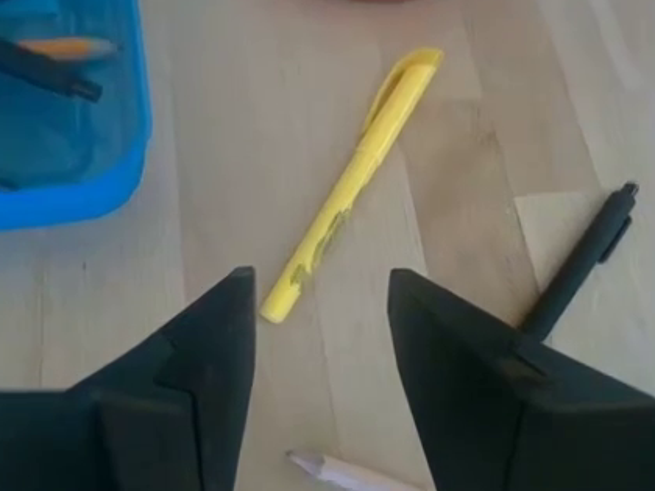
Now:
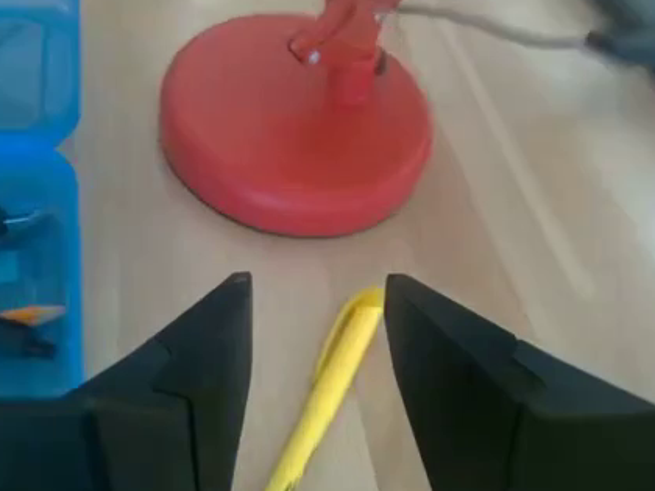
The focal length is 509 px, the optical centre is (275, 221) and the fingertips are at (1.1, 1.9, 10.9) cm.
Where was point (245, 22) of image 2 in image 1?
out of view
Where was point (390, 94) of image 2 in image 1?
out of view
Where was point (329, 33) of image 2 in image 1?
out of view
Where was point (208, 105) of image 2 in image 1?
out of view
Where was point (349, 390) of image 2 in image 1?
[397, 140]
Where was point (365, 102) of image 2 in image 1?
out of view
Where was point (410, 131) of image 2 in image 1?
out of view
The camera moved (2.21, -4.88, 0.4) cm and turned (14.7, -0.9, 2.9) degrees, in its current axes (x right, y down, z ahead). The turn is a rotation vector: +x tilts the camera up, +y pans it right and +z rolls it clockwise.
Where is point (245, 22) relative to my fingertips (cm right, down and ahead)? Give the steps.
Match in image 1: out of view, so can't triangulate
Estimated depth ≈ 29.3 cm
Right of the camera = (x - centre x) × depth / focal length = (245 - 275) × 29.3 / 509 = -1.7 cm
Down from the camera = (y - centre y) × depth / focal length = (22 - 221) × 29.3 / 509 = -11.5 cm
Offset = (right, down, depth) - fingertips = (-1.7, -11.5, 29.3) - (1.1, 1.9, 10.9) = (-2.8, -13.4, 18.4) cm
Would the fingertips close on that exact spot? no
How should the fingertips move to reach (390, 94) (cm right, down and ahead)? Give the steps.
Match in image 1: out of view, so can't triangulate
Estimated depth ≈ 27.0 cm
Right of the camera = (x - centre x) × depth / focal length = (390 - 275) × 27.0 / 509 = 6.1 cm
Down from the camera = (y - centre y) × depth / focal length = (94 - 221) × 27.0 / 509 = -6.7 cm
Offset = (right, down, depth) - fingertips = (6.1, -6.7, 27.0) - (1.1, 1.9, 10.9) = (5.0, -8.6, 16.1) cm
Would the fingertips close on that exact spot? no
